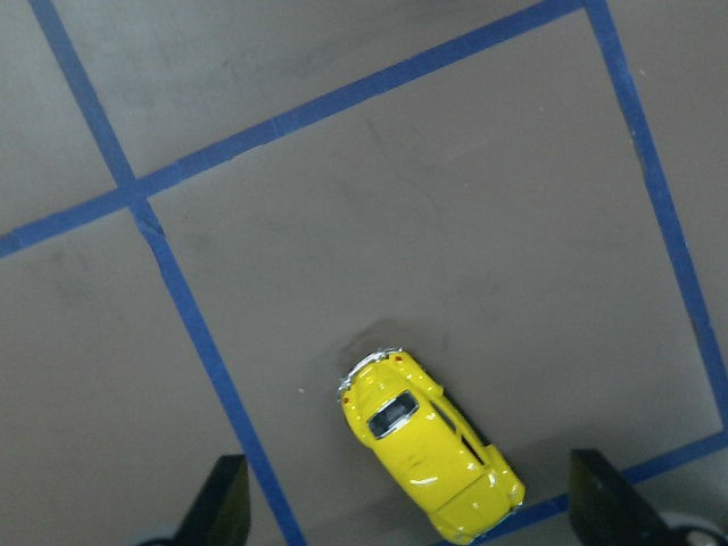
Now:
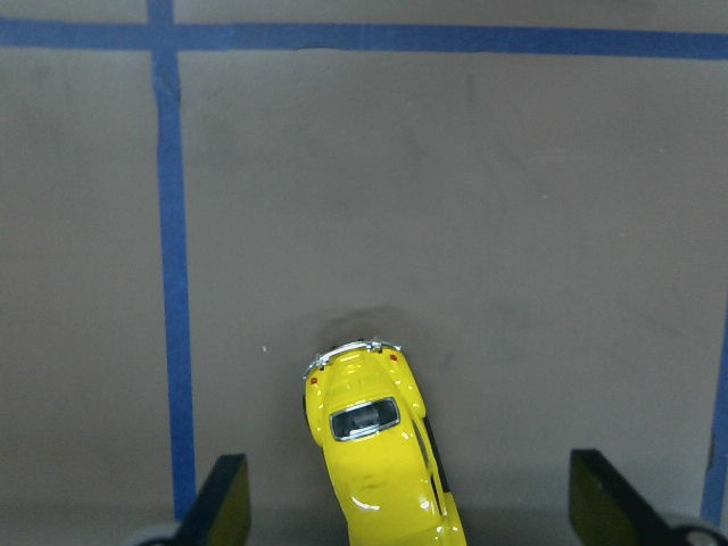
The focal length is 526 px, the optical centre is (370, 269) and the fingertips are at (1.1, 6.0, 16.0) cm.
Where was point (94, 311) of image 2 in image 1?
[165, 412]
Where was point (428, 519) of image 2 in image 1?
[471, 471]
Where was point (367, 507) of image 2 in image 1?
[424, 482]
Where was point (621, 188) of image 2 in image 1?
[523, 152]
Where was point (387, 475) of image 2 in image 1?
[425, 450]
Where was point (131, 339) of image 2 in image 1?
[200, 423]
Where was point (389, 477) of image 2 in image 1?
[427, 451]
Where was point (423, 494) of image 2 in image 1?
[460, 454]
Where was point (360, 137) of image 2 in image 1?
[305, 201]
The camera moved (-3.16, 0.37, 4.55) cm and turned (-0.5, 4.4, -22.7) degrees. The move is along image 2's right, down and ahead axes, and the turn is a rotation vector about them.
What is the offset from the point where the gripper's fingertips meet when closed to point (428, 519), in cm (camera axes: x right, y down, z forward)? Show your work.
Same point in image 1: (471, 471)
Lens distortion: small
With the camera's turn undone = (471, 471) rotated by (0.5, -4.4, 22.7) degrees = (347, 480)
Shift in x = 347 - 428 = -81 px
Pixels from centre = 347 - 370 = -23 px
Depth = (focal length * move right - pixels from centre * move ahead) / shift = (526 * (-3.16) - (-23) * 4.55) / (-81) = (-1662.16 - (-104.65)) / (-81) = -1557.51 / (-81) = 19.2 cm
Right of the camera = (x - centre x) * depth / focal length = (428 - 370) * 19.2 / 526 = 2.1 cm
Down from the camera = (y - centre y) * depth / focal length = (519 - 269) * 19.2 / 526 = 9.1 cm
From the fingertips = (right, down, depth) - fingertips = (2.1, 9.1, 19.2) - (1.1, 6.0, 16.0) = (1.0, 3.1, 3.2) cm
Between the fingers? no
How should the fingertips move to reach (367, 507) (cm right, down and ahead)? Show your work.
Same point in image 1: (424, 482)
Lens distortion: small
With the camera's turn undone = (424, 482) rotated by (0.5, -4.4, 22.7) degrees = (299, 473)
Shift in x = 299 - 367 = -68 px
Pixels from centre = 299 - 370 = -71 px
Depth = (focal length * move right - pixels from centre * move ahead) / shift = (526 * (-3.16) - (-71) * 4.55) / (-68) = (-1662.16 - (-323.05)) / (-68) = -1339.11 / (-68) = 19.7 cm
Right of the camera = (x - centre x) * depth / focal length = (367 - 370) * 19.7 / 526 = -0.1 cm
Down from the camera = (y - centre y) * depth / focal length = (507 - 269) * 19.7 / 526 = 8.9 cm
From the fingertips = (right, down, depth) - fingertips = (-0.1, 8.9, 19.7) - (1.1, 6.0, 16.0) = (-1.2, 2.9, 3.7) cm
Between the fingers? no
